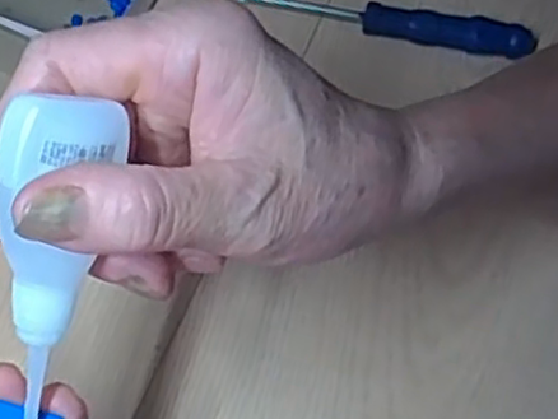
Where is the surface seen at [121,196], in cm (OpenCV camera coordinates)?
(-3.9, -0.3, 21.3)

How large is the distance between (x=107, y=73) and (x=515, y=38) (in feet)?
1.01

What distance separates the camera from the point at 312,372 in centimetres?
38.5

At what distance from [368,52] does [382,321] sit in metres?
0.16

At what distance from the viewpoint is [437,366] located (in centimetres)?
40.0

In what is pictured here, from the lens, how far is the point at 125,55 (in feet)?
0.75

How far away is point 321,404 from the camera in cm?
37.9

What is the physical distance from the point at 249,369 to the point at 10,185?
0.18 metres

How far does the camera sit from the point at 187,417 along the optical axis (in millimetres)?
364

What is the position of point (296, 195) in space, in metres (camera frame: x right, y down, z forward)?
(0.004, -0.004, 0.240)

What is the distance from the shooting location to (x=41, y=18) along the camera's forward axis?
17.99 inches

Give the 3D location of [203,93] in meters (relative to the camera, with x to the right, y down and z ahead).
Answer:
(-0.021, -0.032, 0.235)

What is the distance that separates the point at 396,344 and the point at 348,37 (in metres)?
0.17

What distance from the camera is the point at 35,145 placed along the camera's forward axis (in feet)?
0.70

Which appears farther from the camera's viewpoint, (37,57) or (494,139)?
(494,139)

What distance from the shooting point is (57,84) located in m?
0.23

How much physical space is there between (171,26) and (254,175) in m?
0.05

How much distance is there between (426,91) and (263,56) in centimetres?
27.2

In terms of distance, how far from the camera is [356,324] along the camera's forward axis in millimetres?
401

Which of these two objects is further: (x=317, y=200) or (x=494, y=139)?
(x=494, y=139)
